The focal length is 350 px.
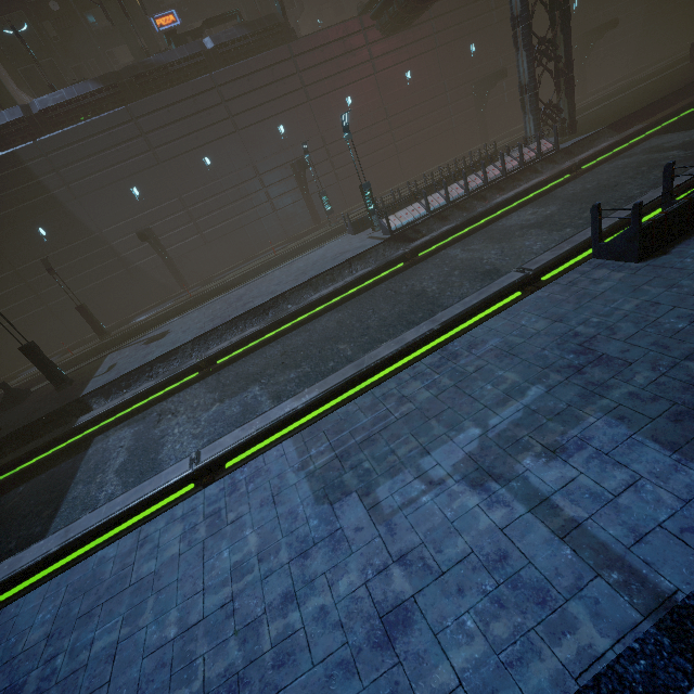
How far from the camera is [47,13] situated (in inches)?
1093

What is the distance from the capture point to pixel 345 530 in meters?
4.80

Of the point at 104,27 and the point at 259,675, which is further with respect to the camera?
the point at 104,27

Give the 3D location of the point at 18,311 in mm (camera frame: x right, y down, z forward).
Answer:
(-23145, -2487, 24484)

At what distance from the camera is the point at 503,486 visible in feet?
14.7

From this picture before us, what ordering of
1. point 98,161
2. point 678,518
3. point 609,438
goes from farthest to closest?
point 98,161 > point 609,438 > point 678,518

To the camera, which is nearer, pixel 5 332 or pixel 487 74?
pixel 5 332

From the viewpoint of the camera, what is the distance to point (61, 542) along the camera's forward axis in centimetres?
752

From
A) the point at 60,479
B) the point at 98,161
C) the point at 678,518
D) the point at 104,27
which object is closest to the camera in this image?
the point at 678,518

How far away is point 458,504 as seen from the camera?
4.51 meters

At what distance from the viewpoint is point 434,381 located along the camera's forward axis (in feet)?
22.1

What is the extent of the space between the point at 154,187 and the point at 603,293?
28256 mm

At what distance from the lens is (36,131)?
2214 centimetres

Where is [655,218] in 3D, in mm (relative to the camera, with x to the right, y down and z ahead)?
(6435, -2680, 7238)

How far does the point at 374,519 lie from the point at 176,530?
12.0 feet

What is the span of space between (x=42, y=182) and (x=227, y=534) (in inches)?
1117

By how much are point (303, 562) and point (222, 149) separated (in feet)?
94.4

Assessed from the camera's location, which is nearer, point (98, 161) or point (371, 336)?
point (371, 336)

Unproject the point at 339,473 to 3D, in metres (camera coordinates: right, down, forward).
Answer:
(-0.12, 2.07, 5.70)

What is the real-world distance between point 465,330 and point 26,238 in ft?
96.5

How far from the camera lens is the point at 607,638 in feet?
9.89

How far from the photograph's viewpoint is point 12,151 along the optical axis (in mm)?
21672

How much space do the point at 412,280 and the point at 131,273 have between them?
890 inches
